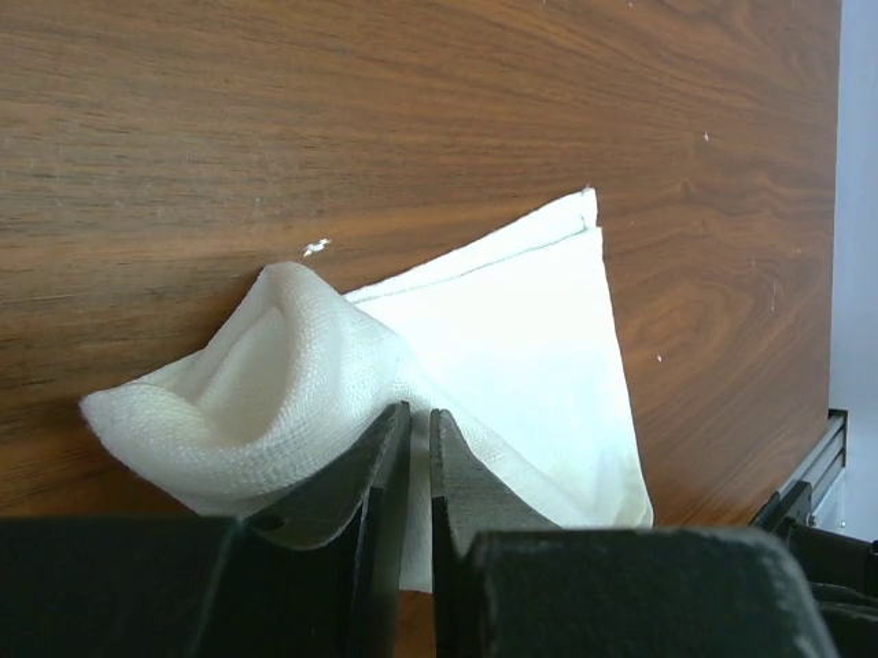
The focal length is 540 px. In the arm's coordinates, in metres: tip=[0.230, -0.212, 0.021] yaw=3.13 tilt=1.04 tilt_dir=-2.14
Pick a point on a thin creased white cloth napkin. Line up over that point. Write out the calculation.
Thin creased white cloth napkin: pixel (495, 332)
Spot straight below the gripper: (418, 421)
Error right in the picture ≈ 0.047 m
Error up in the picture ≈ 0.024 m
Picture right, in the arm's axes = (cos(yaw), sin(yaw)) = (cos(3.13), sin(3.13)) = (-1.000, 0.012)
Picture up, in the arm's axes = (-sin(yaw), cos(yaw)) = (-0.012, -1.000)
Move = error right × picture right + error up × picture up = 0.047 × (-1.000, 0.012) + 0.024 × (-0.012, -1.000) = (-0.047, -0.023) m
Target = tip + move = (0.230, -0.212) + (-0.047, -0.023) = (0.183, -0.235) m
Length of the move = √((-0.047)² + (-0.023)²) = 0.052 m
Lined up before moving (within 0.02 m)? 0.052 ≥ 0.02, so no
